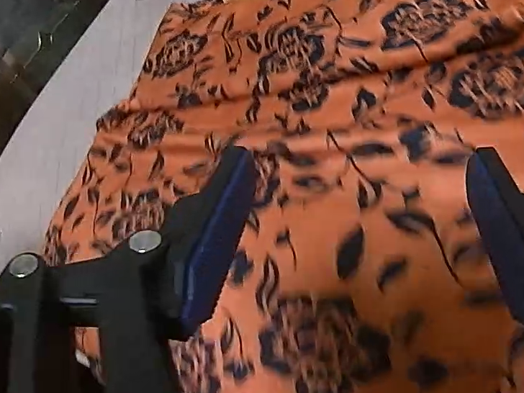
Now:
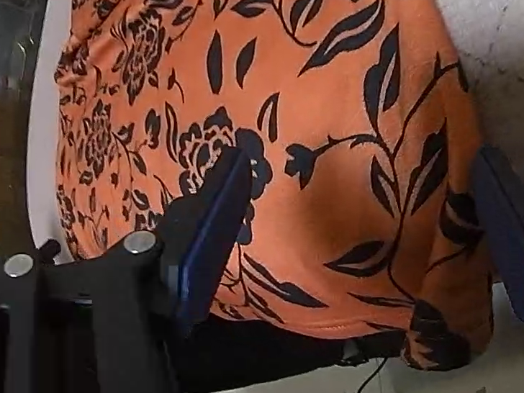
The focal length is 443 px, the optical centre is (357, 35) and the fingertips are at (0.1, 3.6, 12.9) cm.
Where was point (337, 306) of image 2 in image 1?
out of view
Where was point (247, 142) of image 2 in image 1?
[371, 338]
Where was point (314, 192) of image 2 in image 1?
out of view
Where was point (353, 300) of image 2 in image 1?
out of view
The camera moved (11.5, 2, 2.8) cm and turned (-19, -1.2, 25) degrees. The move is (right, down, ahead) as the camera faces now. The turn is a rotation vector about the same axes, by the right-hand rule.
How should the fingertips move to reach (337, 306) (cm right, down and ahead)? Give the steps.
In image 1: out of view, so can't triangulate
Depth ~ 15.8 cm
Right of the camera ~ -0.8 cm
Down from the camera ~ 11.2 cm
Offset = (right, down, depth) - fingertips = (-0.8, 11.2, 15.8) - (0.1, 3.6, 12.9) = (-0.9, 7.6, 2.9) cm
Between the fingers? no
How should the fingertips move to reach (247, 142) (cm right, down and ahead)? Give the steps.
In image 1: (371, 338)
Lens distortion: too large to triangulate
Depth ~ 20.2 cm
Right of the camera ~ -5.2 cm
Down from the camera ~ 5.1 cm
Offset = (right, down, depth) - fingertips = (-5.2, 5.1, 20.2) - (0.1, 3.6, 12.9) = (-5.3, 1.5, 7.3) cm
Between the fingers? no
